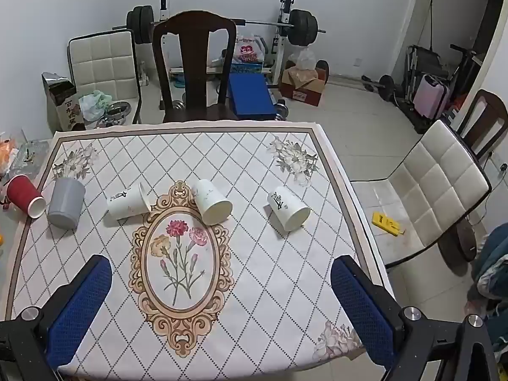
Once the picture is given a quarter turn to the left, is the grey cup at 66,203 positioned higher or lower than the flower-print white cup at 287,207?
lower
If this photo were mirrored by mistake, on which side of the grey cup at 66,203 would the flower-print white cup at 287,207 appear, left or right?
left
